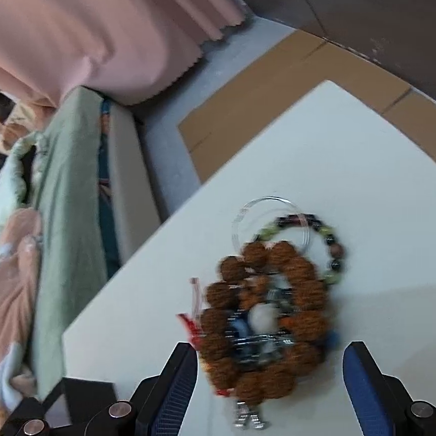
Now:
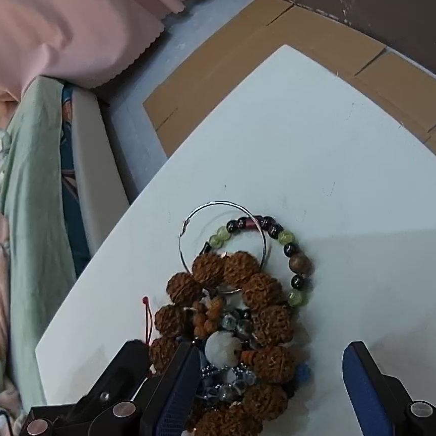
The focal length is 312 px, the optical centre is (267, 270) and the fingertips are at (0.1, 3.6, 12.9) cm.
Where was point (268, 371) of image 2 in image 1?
[306, 327]
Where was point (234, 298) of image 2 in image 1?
[277, 276]
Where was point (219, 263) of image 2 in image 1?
[264, 250]
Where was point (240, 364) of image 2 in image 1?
[279, 330]
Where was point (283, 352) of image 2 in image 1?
[319, 315]
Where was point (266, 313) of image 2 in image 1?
[304, 285]
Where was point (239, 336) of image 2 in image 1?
[281, 307]
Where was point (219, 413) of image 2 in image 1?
[257, 371]
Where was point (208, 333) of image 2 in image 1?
[253, 304]
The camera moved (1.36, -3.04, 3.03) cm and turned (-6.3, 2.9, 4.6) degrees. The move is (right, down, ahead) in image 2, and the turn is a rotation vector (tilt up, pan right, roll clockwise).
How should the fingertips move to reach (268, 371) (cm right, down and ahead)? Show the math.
In image 1: (306, 327)
Lens distortion: small
With the camera's turn undone = (306, 327) rotated by (6.3, -2.9, -4.6) degrees = (293, 289)
Shift in y = 289 - 371 = -82 px
Pixels from centre = 289 - 270 = 19 px
Depth = (focal length × move down - pixels from centre × move ahead) / shift = (312 × (-3.04) - 19 × 3.03) / (-82) = (-948.48 - 57.57) / (-82) = -1006.05 / (-82) = 12.3 cm
Right of the camera = (x - centre x) × depth / focal length = (268 - 267) × 12.3 / 312 = 0.0 cm
Down from the camera = (y - centre y) × depth / focal length = (371 - 270) × 12.3 / 312 = 4.0 cm
From the fingertips = (right, down, depth) - fingertips = (0.0, 4.0, 12.3) - (0.1, 3.6, 12.9) = (-0.1, 0.4, -0.6) cm
Between the fingers? yes
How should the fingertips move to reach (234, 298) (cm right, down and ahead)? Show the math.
In image 1: (277, 276)
Lens distortion: small
With the camera's turn undone = (277, 276) rotated by (6.3, -2.9, -4.6) degrees = (260, 241)
Shift in y = 241 - 298 = -57 px
Pixels from centre = 241 - 270 = -29 px
Depth = (focal length × move down - pixels from centre × move ahead) / shift = (312 × (-3.04) - (-29) × 3.03) / (-57) = (-948.48 - (-87.87)) / (-57) = -860.61 / (-57) = 15.1 cm
Right of the camera = (x - centre x) × depth / focal length = (234 - 267) × 15.1 / 312 = -1.6 cm
Down from the camera = (y - centre y) × depth / focal length = (298 - 270) × 15.1 / 312 = 1.4 cm
From the fingertips = (right, down, depth) - fingertips = (-1.6, 1.4, 15.1) - (0.1, 3.6, 12.9) = (-1.7, -2.2, 2.2) cm
Between the fingers? no
